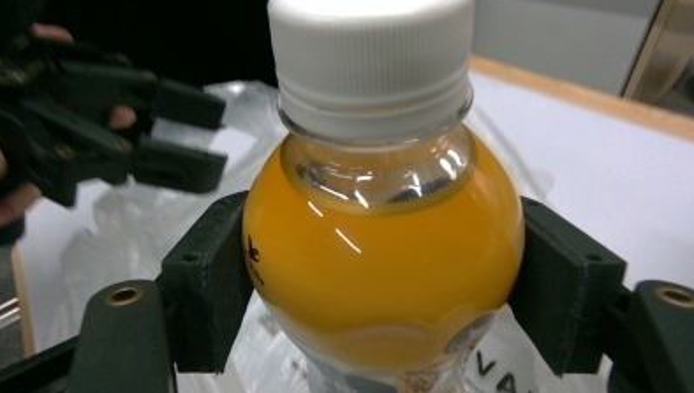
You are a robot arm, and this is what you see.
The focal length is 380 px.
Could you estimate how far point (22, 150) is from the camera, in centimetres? 14.7 centimetres from the camera.
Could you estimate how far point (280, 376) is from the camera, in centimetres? 21.0 centimetres from the camera.
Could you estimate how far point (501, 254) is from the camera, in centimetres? 7.2 centimetres from the camera.
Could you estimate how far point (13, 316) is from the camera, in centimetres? 101.5 centimetres from the camera.
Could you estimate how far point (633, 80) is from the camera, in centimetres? 120.7 centimetres from the camera.
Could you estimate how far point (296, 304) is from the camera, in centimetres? 7.1 centimetres from the camera.
